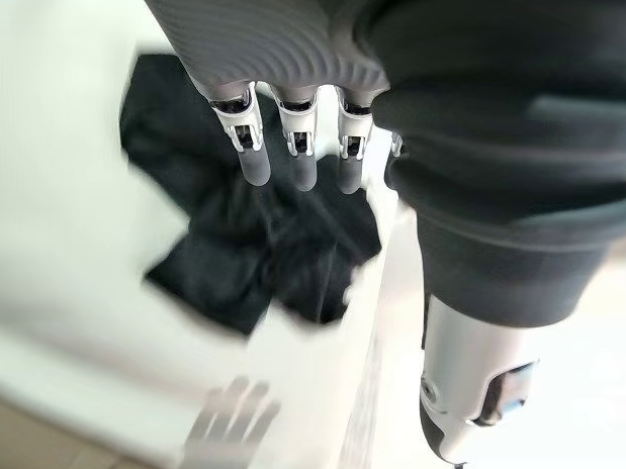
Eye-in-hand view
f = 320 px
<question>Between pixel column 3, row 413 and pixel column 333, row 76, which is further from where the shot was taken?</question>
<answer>pixel column 3, row 413</answer>
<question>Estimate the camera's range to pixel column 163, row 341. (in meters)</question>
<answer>approx. 0.274 metres</answer>
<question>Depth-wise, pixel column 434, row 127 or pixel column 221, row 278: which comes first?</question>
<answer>pixel column 434, row 127</answer>
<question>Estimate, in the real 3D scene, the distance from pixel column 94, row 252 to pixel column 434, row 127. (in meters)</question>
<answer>approx. 0.270 metres</answer>
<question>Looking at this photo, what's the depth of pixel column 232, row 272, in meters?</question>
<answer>approx. 0.295 metres</answer>
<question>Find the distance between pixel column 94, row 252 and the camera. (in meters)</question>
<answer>approx. 0.247 metres</answer>
